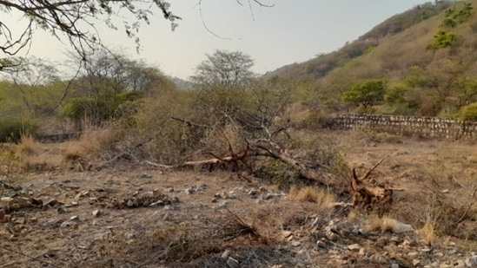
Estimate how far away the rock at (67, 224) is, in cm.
383.4
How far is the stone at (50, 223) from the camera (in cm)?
384.6
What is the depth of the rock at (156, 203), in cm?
459.4
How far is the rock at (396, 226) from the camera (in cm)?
373.6
